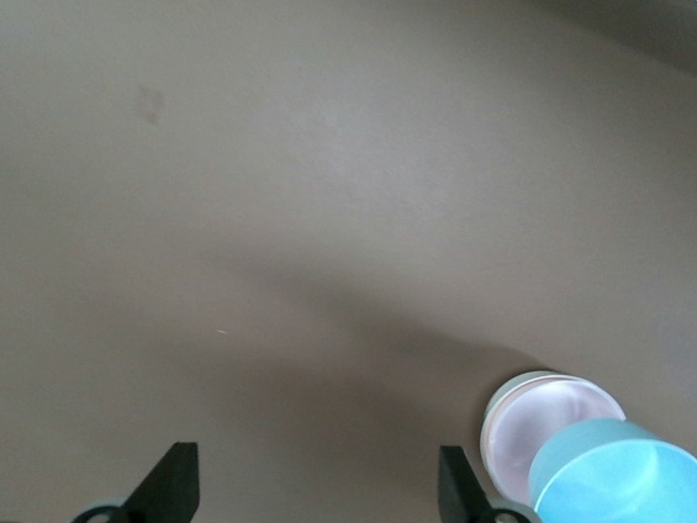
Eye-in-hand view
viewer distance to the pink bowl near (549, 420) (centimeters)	41.7
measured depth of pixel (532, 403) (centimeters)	41.4
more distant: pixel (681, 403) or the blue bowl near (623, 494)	pixel (681, 403)
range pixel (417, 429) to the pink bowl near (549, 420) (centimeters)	11.9
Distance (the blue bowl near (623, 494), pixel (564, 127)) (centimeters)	29.0
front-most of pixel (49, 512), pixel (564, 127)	pixel (564, 127)
